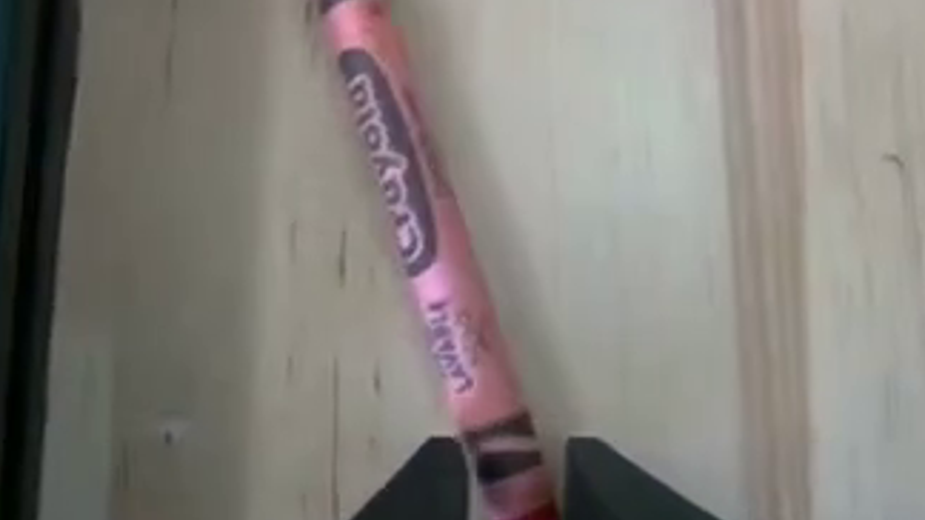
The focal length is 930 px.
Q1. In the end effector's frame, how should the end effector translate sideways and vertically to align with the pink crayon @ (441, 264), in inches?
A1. 0.4 inches to the left, then 1.0 inches up

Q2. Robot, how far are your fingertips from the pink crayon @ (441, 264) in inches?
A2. 1.1 inches

